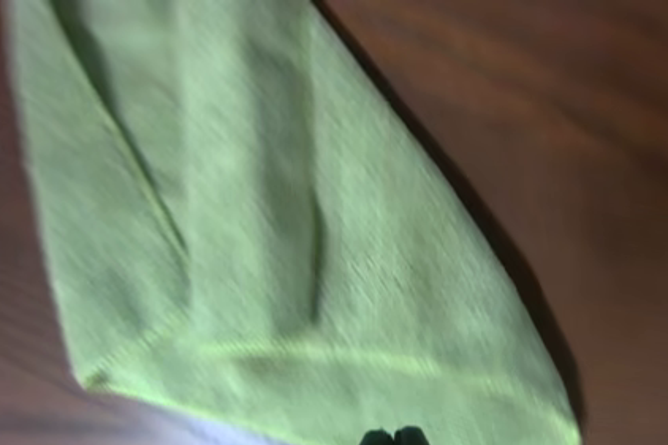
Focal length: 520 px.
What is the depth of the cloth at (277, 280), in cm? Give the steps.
Actual size ≈ 17.1 cm
Endpoints: (234, 424), (346, 51)
Size in pixels = √((346 − 234)² + (424 − 51)²) = 389 px
Distance = focal length × actual size / size in pixels = 520 × 17.1 / 389 = 22.9 cm
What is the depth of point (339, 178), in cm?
20.7
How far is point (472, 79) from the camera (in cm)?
21.2
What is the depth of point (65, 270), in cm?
22.3
